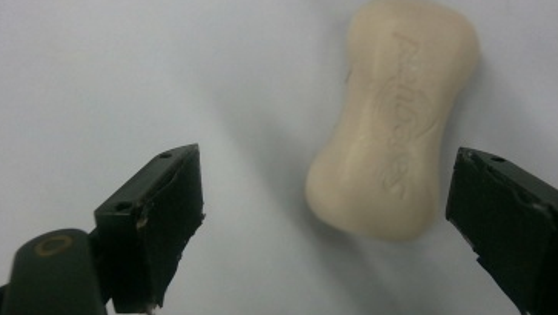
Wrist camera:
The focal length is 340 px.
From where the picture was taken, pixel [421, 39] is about one hundred sixteen millimetres away.
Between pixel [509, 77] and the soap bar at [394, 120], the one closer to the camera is the soap bar at [394, 120].
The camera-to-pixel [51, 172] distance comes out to one hundred sixty-five millimetres.
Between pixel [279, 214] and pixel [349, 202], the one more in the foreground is pixel [349, 202].
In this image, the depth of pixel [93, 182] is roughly one hundred sixty-three millimetres.
